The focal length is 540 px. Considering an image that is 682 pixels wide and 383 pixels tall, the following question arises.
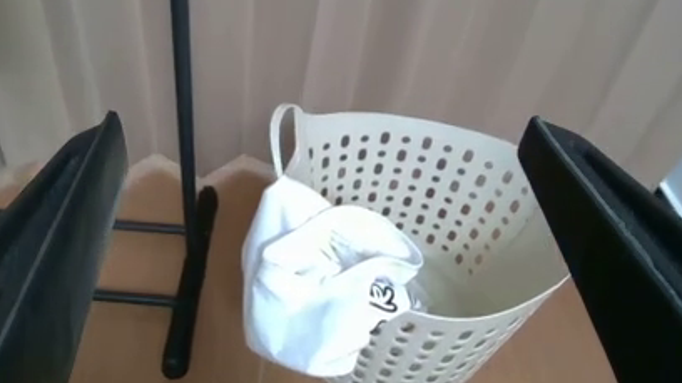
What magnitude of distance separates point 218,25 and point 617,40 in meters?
0.72

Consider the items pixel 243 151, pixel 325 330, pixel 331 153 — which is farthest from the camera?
pixel 243 151

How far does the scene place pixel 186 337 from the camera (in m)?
0.89

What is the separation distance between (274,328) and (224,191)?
59.2 centimetres

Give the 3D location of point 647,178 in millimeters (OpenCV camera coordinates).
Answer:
(673, -32, 1262)

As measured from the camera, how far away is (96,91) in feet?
3.22

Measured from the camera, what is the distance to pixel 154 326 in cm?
91.4

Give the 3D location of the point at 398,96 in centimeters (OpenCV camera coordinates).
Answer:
(10.9, -18.8, 106.6)

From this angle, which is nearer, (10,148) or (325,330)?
(325,330)

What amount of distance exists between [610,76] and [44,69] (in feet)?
3.58

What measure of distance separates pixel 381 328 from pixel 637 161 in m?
0.84

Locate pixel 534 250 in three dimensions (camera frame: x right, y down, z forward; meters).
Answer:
(0.289, 0.088, 0.858)

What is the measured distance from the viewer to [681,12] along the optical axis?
0.97 meters

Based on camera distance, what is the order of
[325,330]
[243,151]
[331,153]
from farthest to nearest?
[243,151] > [331,153] > [325,330]

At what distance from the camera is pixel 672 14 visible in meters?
0.98

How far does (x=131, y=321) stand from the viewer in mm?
910

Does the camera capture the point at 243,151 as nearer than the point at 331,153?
No

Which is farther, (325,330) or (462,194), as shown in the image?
(462,194)

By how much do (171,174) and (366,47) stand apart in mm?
522

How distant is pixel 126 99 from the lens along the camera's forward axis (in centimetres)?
104.0

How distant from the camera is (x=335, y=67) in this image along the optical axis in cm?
101.5

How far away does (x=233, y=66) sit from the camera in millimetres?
1021

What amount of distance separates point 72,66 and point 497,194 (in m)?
0.81
